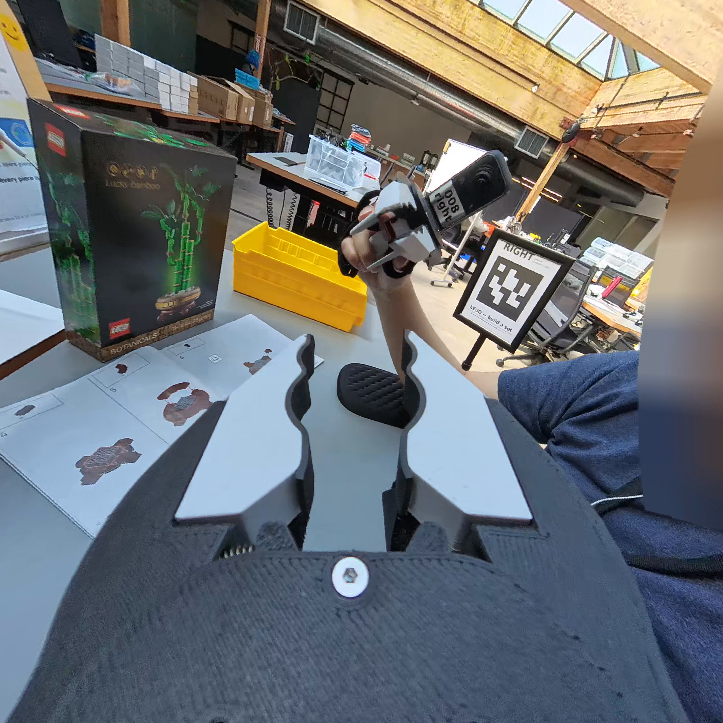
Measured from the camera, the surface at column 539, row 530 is 6 cm away.
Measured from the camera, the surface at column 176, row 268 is 42 cm away.
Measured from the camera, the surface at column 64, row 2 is 352 cm away.
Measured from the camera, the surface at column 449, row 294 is 396 cm away.
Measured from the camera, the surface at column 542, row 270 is 87 cm away.
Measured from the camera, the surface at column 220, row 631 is 4 cm away.
